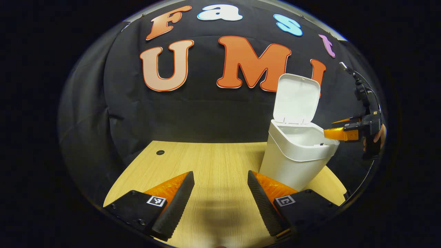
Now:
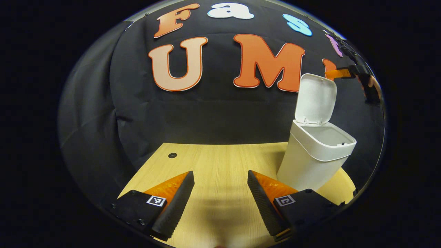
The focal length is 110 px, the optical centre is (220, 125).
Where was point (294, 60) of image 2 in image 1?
[278, 61]
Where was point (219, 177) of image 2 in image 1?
[201, 174]
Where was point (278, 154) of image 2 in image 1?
[261, 153]
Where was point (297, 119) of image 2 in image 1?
[276, 119]
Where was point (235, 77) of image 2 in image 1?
[218, 78]
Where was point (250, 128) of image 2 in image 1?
[234, 127]
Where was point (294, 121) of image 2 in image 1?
[272, 121]
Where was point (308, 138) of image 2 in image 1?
[283, 138]
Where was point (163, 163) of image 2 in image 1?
[151, 160]
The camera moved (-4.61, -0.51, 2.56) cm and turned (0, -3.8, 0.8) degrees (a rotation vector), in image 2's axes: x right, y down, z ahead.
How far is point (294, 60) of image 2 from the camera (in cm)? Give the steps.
Match in image 1: (278, 61)
Lens distortion: too large to triangulate
Estimated depth ≈ 36.6 cm
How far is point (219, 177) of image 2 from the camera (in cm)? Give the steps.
Match in image 1: (201, 174)
Lens distortion: too large to triangulate
Estimated depth ≈ 42.5 cm
